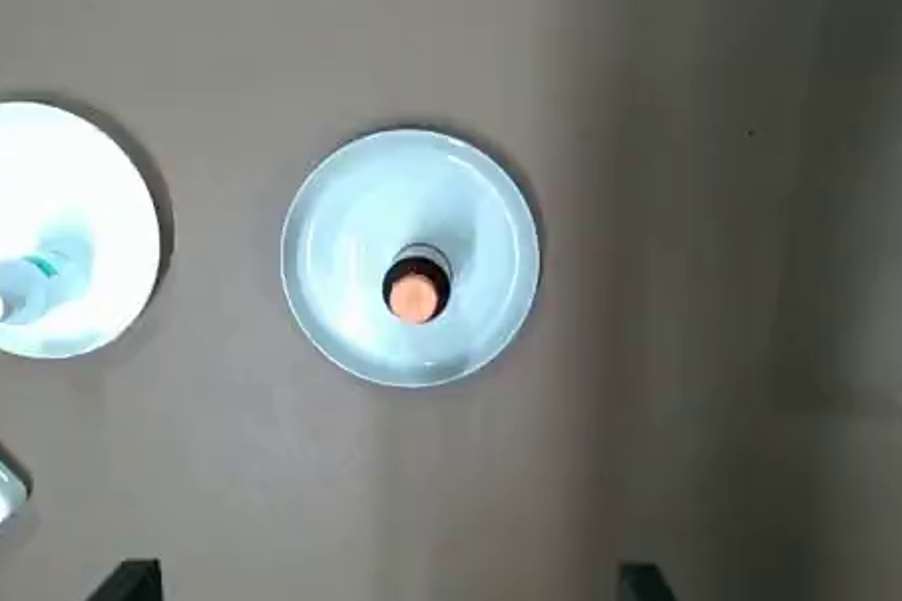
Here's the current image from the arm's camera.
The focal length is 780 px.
left-right and up-down from the tool axis to the gray plate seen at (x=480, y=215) = 34 mm right, 78 mm up
the iodophor forward separation from fingertips along the gripper's pointing direction = 320 mm
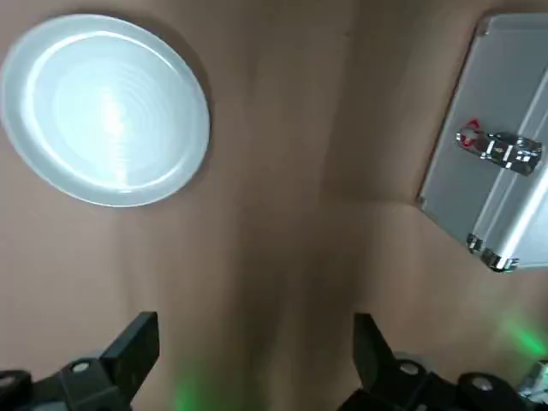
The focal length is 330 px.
left-right and up-down from the tool axis to the gray plate seen at (x=104, y=109) = 164 mm left, 128 mm up
the gray plate seen at (x=104, y=109) forward separation from fingertips along the gripper's pointing direction = 186 mm
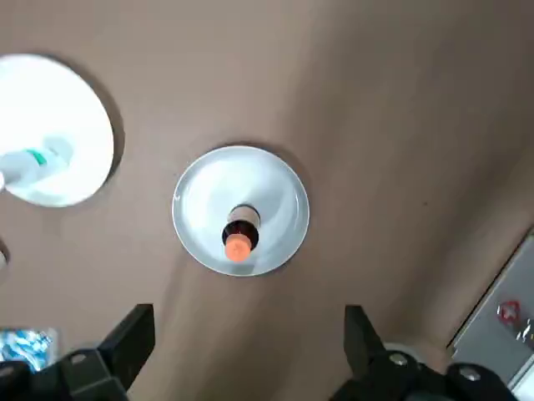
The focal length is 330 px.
left-right and up-down from the tool axis to the white hydrogen peroxide seen at (x=33, y=161) = 270 mm left, 73 mm up
the white hydrogen peroxide seen at (x=33, y=161) forward separation from fingertips along the gripper's pointing direction = 226 mm
